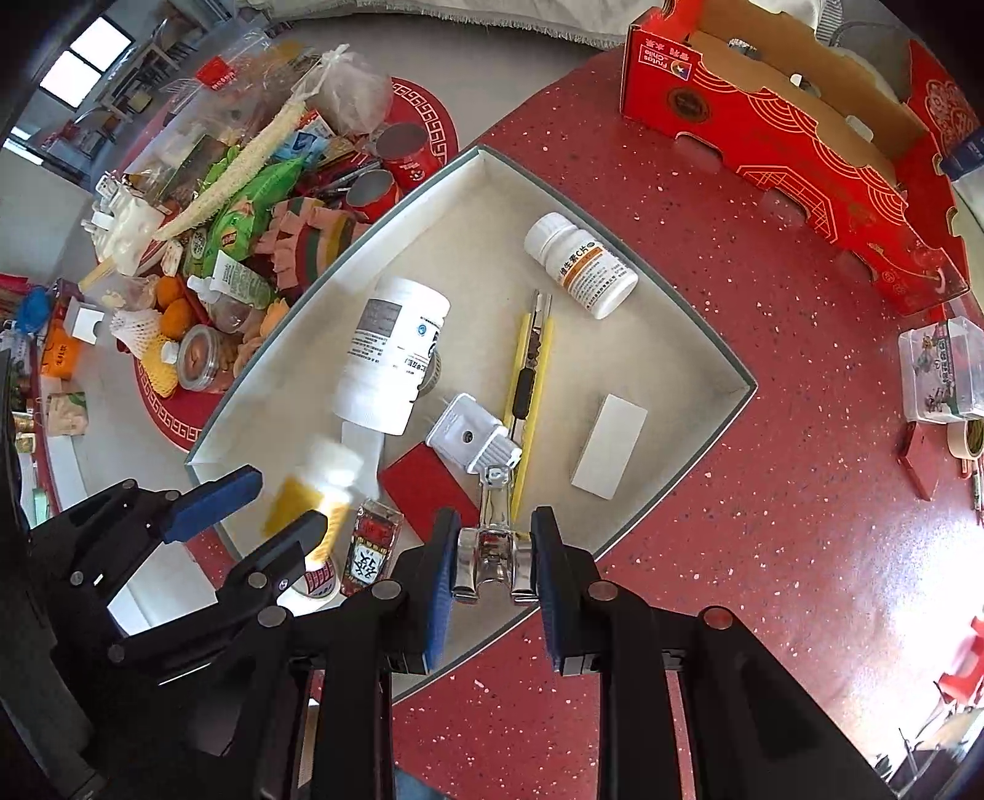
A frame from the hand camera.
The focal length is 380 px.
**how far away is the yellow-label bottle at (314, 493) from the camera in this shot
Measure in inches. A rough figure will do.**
Roughly 7 in

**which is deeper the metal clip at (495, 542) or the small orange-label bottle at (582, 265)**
The small orange-label bottle

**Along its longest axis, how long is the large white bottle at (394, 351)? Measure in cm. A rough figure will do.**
Roughly 7 cm

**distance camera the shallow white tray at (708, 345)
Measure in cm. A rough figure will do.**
Roughly 17 cm

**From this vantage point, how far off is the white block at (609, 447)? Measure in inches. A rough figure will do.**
Roughly 7 in

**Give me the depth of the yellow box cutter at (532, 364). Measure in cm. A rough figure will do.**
Roughly 19 cm

